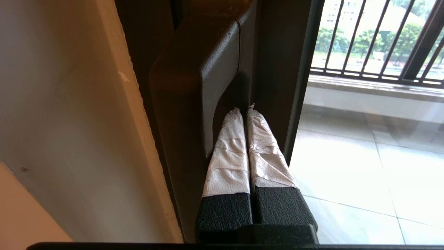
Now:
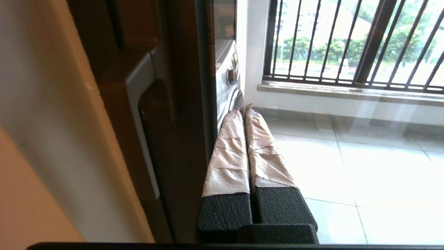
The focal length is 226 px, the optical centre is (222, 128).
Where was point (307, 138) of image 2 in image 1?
[356, 140]
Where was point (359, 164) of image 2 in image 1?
[418, 177]
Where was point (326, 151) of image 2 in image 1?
[377, 158]
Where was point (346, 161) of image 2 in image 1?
[402, 171]
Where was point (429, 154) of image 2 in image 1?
out of view
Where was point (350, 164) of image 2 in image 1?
[407, 176]
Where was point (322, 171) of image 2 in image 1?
[371, 180]
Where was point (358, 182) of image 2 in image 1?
[416, 198]
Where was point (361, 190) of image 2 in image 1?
[420, 208]
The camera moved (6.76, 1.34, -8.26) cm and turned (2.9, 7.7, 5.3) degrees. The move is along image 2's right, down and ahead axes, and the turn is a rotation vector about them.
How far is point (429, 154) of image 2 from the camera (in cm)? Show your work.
Same point in image 1: out of view, so can't triangulate
Depth by eye ≈ 160.7 cm
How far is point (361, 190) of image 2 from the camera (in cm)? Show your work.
Same point in image 1: (420, 208)
Lens distortion: small
With the camera's turn undone = (420, 208) rotated by (-2.9, -7.7, -5.3) degrees = (381, 196)
Parallax in x = 381 - 361 = 20 px
Pixels from centre = 381 - 222 = 159 px
Depth = (focal length · move right - pixels from centre · move ahead) / parallax = (226 · 6.76 - 159 · (-8.26)) / 20 = (1527.76 - (-1313.34)) / 20 = 2841.1 / 20 = 142.1 cm
